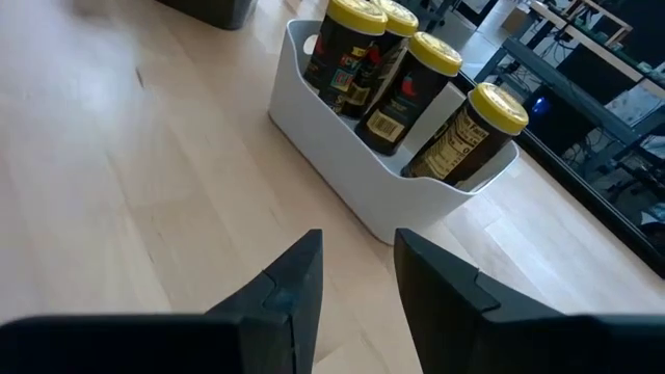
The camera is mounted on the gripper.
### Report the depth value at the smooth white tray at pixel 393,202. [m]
0.241 meters.

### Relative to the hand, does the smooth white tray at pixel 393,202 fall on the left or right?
Right.

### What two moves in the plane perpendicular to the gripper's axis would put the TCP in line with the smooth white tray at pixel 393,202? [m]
0.033 meters right, 0.039 meters down.

